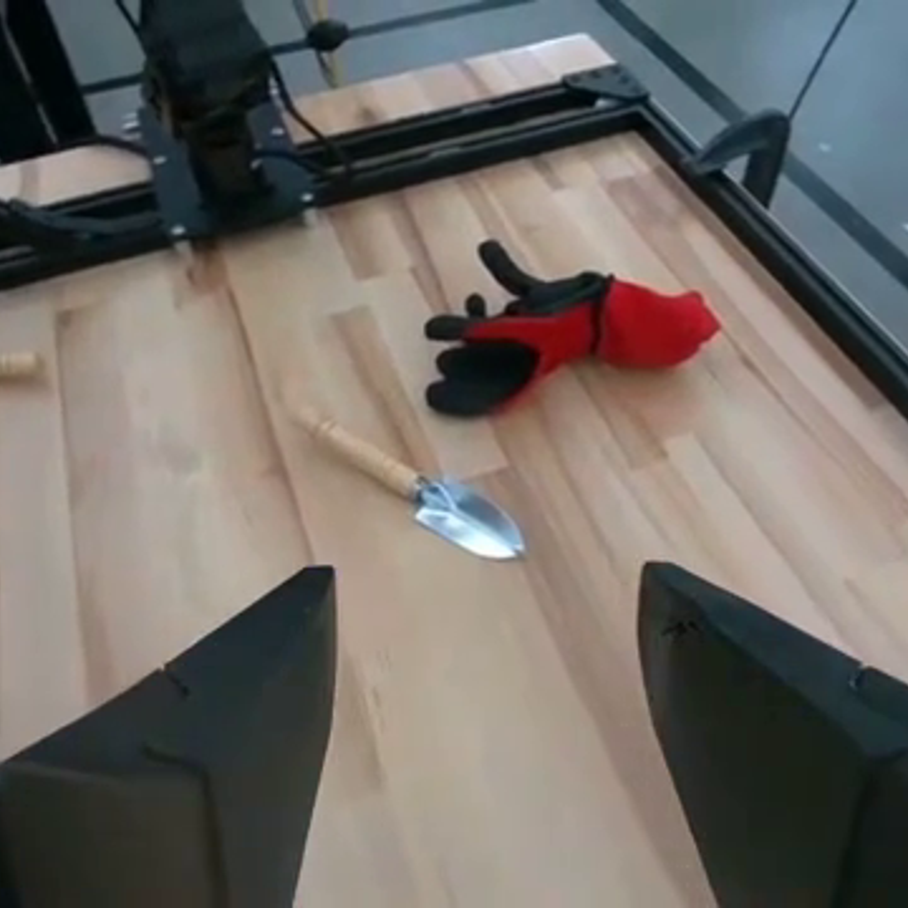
Prompt: Does the red-and-black glove @ (578, 316) lie closer than 22 cm to the tips of the claw? Yes or no?
Response: No.

